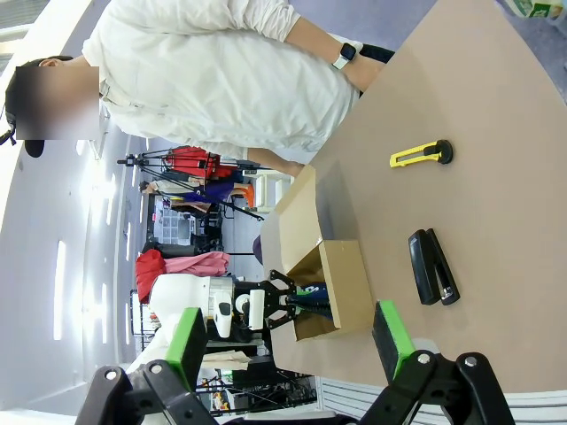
Looking at this photo, what's the depth of the stapler at (434, 266)? Give it in m. Reply in plain English.
Answer: 0.433 meters.
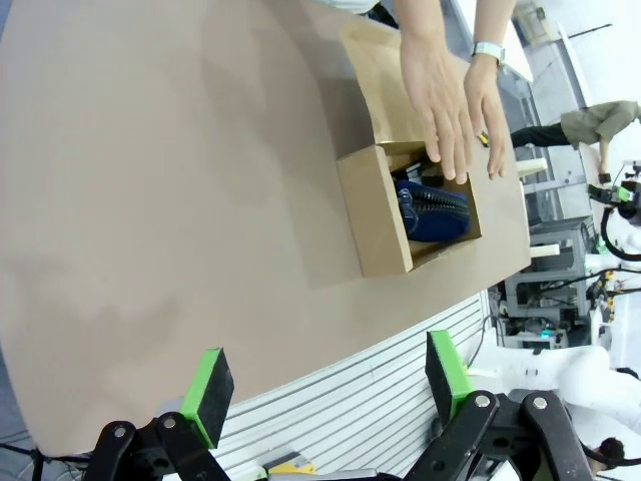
Looking at this photo, what's the depth of the pouch at (436, 207)? Give it in m. Reply in plain English.
Answer: 0.530 meters.
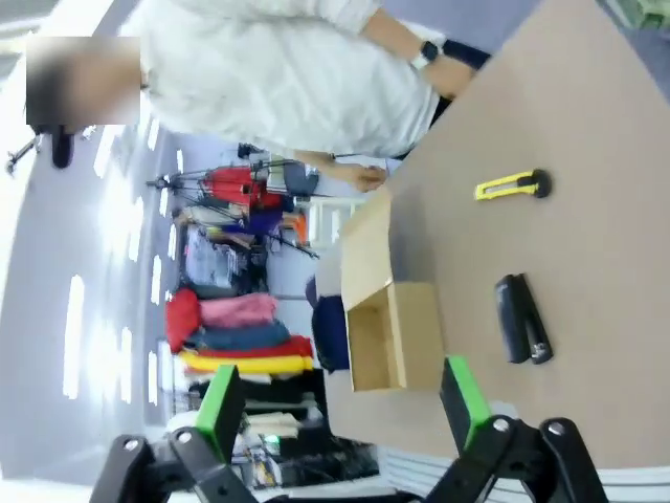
Looking at this photo, what's the depth of the stapler at (520, 318)? Give it in m. Reply in plain English.
Answer: 0.430 meters.
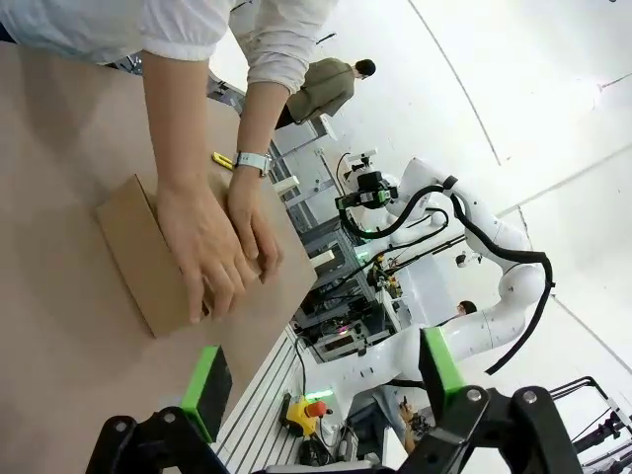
Looking at this photo, what's the depth of the box at (133, 257)? Give it in m. Reply in plain English.
Answer: 0.385 meters.
